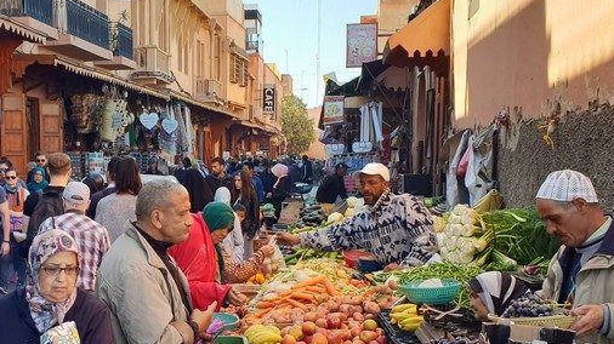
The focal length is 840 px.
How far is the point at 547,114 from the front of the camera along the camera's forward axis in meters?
7.88

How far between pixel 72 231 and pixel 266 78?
242 ft

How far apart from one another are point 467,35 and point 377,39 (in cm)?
2137

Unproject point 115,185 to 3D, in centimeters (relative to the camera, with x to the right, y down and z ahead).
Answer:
(-177, 12, 766)

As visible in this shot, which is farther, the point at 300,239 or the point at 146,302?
the point at 300,239

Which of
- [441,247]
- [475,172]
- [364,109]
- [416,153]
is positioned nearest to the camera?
[441,247]

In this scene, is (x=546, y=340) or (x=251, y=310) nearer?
(x=546, y=340)

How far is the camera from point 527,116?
8.80 metres

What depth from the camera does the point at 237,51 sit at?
182 feet

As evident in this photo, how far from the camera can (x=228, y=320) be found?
623 centimetres

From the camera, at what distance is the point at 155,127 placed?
97.7ft

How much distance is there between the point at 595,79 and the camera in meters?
6.40

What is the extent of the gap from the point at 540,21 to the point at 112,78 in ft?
52.6

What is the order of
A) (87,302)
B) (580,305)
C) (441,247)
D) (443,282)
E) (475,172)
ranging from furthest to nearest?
(475,172) → (441,247) → (443,282) → (580,305) → (87,302)

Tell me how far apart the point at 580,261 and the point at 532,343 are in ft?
3.23

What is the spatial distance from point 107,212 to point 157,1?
2761 centimetres

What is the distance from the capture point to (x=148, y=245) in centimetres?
387

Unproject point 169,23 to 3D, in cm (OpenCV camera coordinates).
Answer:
(-580, -624, 3540)

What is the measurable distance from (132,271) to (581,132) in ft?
13.1

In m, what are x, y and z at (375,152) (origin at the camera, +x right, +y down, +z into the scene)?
(2.40, -0.69, 31.05)

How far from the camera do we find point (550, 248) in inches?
277

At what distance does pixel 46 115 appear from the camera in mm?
20789

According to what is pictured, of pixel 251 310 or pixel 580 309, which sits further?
pixel 251 310
